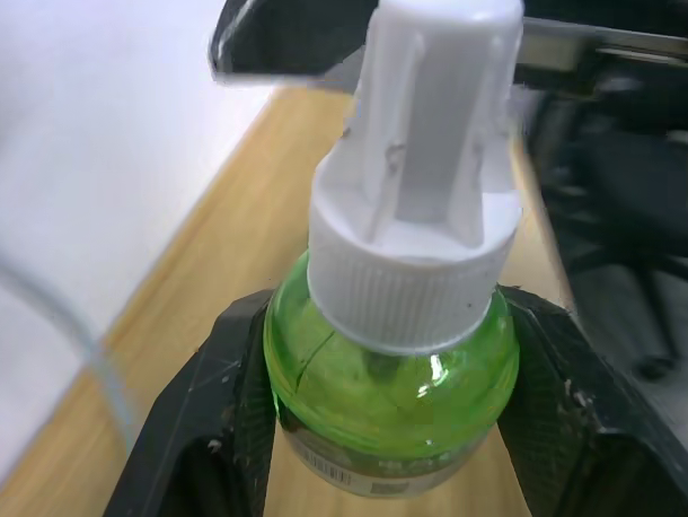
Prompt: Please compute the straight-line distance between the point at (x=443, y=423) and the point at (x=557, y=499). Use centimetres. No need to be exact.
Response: 2 centimetres

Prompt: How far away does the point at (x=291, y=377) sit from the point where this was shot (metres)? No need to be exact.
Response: 0.07 metres

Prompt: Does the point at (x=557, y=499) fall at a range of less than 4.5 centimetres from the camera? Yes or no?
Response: no

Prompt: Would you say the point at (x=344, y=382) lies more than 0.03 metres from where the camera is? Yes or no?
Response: yes

